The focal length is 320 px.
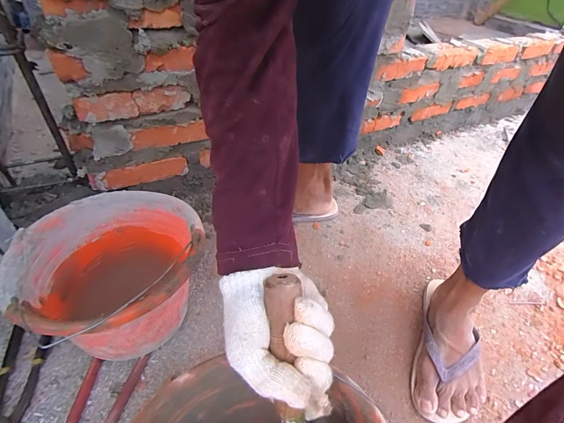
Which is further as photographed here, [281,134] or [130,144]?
[130,144]

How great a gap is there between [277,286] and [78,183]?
588mm

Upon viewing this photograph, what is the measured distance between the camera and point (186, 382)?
34.5 centimetres

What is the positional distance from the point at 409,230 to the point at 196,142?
52.9 cm

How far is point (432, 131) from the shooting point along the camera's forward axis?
111.1cm

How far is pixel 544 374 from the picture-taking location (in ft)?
1.658

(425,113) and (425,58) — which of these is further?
(425,113)

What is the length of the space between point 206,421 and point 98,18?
1.880 ft

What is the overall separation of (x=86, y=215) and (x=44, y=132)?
54.6 centimetres

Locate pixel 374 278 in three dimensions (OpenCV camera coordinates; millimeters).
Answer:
(186, 134, 630)

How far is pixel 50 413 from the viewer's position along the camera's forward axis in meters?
0.435

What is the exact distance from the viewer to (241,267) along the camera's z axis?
0.277 m

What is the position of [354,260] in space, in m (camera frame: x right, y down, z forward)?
(0.153, 0.102, 0.663)

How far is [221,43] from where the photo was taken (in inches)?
9.80

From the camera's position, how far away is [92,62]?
52.8cm

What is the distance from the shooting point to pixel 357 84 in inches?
20.59

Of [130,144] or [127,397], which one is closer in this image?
[127,397]

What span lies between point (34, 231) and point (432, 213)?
79.8 centimetres

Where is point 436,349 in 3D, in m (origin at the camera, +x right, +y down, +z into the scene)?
(0.238, 0.211, 0.476)

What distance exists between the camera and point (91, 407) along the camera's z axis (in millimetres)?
440

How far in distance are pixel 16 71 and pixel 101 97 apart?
812 millimetres

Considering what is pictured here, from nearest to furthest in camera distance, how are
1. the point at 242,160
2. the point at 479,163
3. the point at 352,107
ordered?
the point at 242,160 → the point at 352,107 → the point at 479,163

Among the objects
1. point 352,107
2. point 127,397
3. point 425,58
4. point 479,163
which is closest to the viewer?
point 127,397
